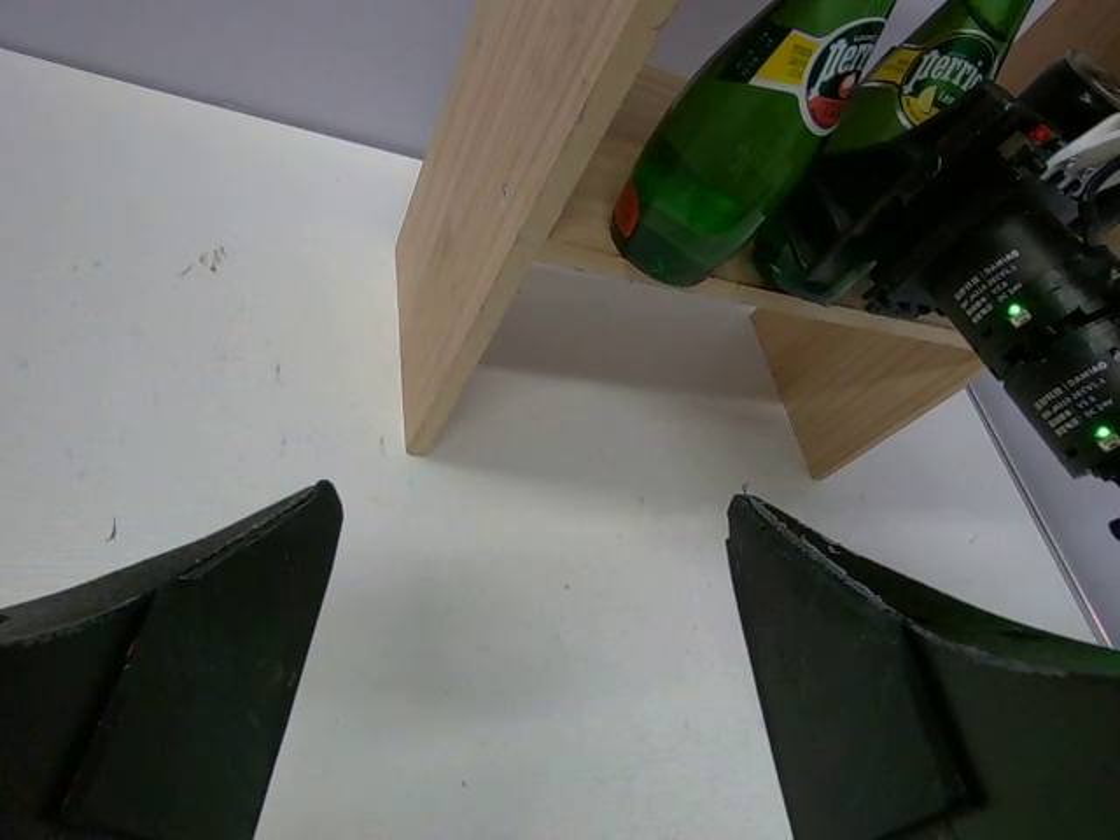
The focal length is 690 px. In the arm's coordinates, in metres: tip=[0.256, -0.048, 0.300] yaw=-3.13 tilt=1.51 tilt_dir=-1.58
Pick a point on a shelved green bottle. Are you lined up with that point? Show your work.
Shelved green bottle: at (748, 123)
Spot straight below the gripper: (325, 744)
Offset right in the image ≈ 0.080 m
Offset up in the image ≈ 0.187 m
Image right, in the arm's axes = (cos(yaw), sin(yaw)) = (cos(-3.13), sin(-3.13)) = (-1.000, -0.012)
Image up, in the arm's axes = (-sin(yaw), cos(yaw)) = (0.012, -1.000)
Move = offset right × image right + offset up × image up = 0.080 × (-1.000, -0.012) + 0.187 × (0.012, -1.000) = (-0.078, -0.188) m
Goal = tip + move = (0.256, -0.048) + (-0.078, -0.188) = (0.178, -0.236) m
Distance to move = √((-0.078)² + (-0.188)²) = 0.204 m
Lined up (within 0.02 m)? 0.204 ≥ 0.02, so no
